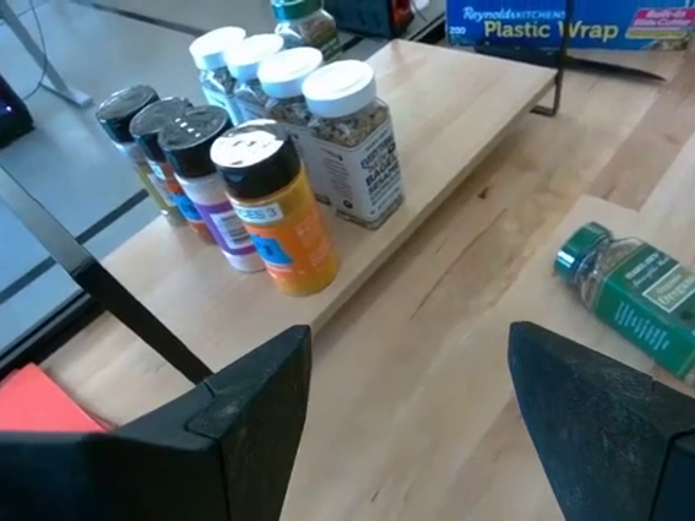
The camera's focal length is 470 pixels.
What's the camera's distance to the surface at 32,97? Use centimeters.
282.2

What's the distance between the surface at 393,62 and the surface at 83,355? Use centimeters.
40.6

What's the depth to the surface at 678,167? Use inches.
14.8

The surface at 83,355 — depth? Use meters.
0.390

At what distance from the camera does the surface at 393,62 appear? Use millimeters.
497

